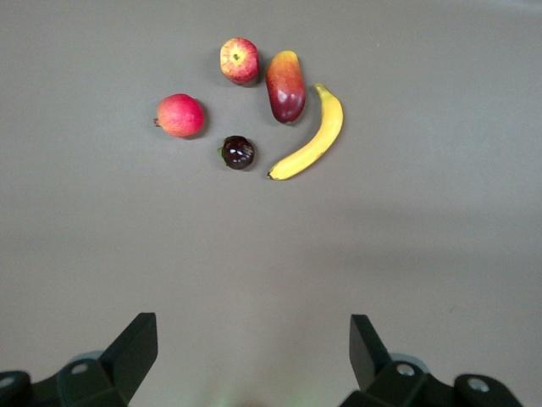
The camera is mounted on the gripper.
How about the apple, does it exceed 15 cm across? nope
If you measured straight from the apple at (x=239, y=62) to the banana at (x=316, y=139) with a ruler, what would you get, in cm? 18.3
